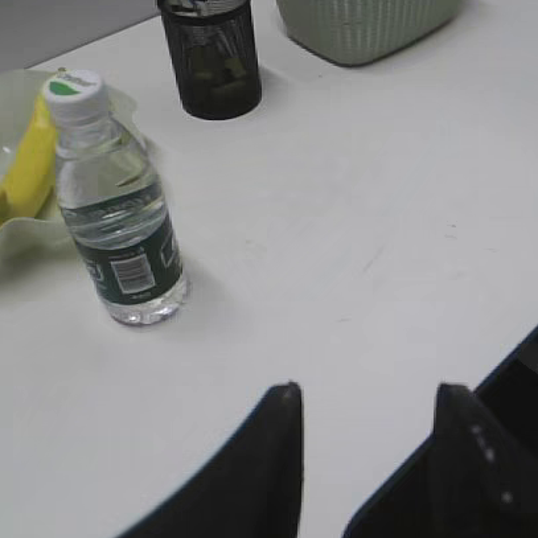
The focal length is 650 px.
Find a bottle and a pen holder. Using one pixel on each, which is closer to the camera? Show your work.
Bottle: at (109, 193), depth ~ 36.4 cm
Pen holder: at (209, 36), depth ~ 55.3 cm
Compare the depths: 36.4 < 55.3
Closer to the camera: bottle
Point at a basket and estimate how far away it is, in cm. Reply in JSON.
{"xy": [353, 12], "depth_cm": 61.7}
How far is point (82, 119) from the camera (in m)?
0.33
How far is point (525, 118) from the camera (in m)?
0.60
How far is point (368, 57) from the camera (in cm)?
66.0
